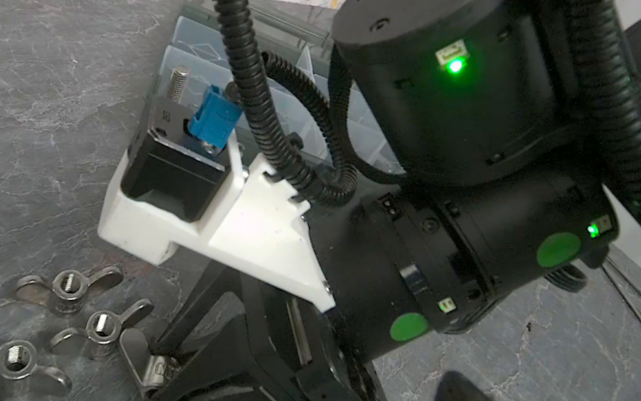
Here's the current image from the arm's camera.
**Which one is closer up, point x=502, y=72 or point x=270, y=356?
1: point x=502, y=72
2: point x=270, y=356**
1

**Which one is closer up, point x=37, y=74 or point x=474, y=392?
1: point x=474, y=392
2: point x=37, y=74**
1

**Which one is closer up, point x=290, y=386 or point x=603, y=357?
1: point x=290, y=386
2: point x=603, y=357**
1

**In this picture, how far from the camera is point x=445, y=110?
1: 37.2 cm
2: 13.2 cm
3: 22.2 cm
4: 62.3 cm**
2

